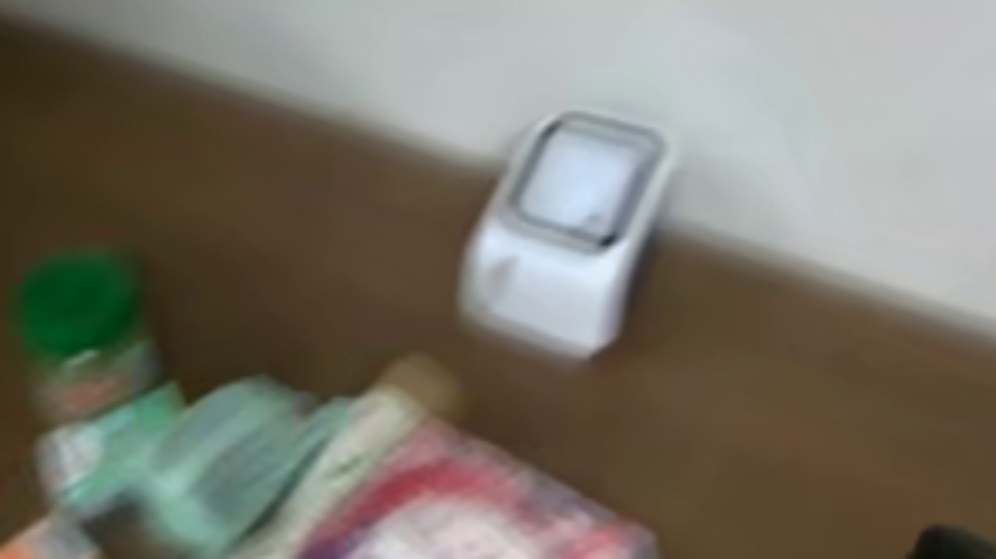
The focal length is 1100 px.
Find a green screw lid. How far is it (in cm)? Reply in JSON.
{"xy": [82, 287], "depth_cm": 60.4}
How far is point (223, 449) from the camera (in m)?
0.549
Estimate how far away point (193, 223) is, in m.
0.773
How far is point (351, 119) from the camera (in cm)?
85.5
